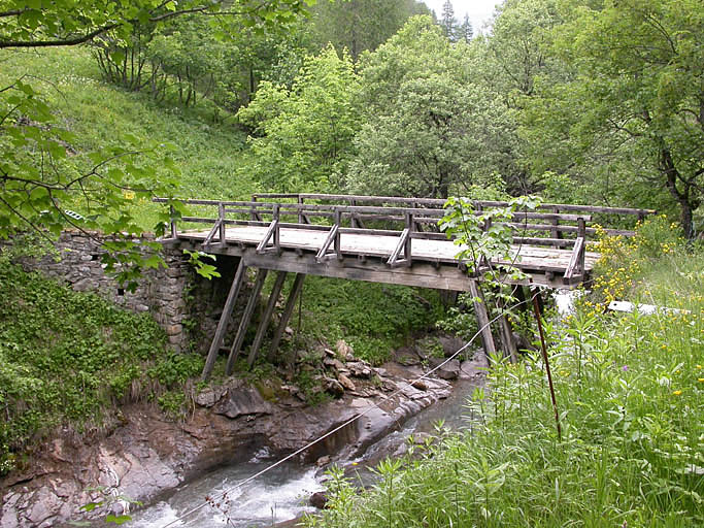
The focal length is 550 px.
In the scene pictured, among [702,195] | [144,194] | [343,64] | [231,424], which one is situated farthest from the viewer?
[343,64]

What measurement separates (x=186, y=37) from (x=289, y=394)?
1707cm

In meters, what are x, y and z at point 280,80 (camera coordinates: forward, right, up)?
(26.28, -3.39, 8.71)

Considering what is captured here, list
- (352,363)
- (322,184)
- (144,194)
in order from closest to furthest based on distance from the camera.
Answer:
(144,194) → (352,363) → (322,184)

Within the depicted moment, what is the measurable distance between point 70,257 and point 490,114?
11.6 meters

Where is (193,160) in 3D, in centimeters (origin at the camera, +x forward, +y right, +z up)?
(2278, -655, 428)

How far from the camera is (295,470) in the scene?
10344 mm

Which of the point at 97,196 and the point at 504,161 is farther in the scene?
the point at 504,161

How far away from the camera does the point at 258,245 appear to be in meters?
11.4

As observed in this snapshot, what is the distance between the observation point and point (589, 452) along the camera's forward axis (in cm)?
319

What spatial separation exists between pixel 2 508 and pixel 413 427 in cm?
759

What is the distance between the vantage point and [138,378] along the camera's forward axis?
37.1 feet

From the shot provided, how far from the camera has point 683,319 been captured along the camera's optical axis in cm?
424

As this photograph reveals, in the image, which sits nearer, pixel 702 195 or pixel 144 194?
pixel 144 194

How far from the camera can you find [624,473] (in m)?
2.99

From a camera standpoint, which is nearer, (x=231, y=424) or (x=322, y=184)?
(x=231, y=424)

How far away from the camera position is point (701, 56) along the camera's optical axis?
851cm

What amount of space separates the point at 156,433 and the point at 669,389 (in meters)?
9.85

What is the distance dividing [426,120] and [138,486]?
38.0ft

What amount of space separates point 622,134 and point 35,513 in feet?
46.4

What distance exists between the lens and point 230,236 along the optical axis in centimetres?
1298

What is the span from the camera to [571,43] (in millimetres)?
12008

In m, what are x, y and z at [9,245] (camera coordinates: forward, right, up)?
(11.33, -7.03, 0.37)
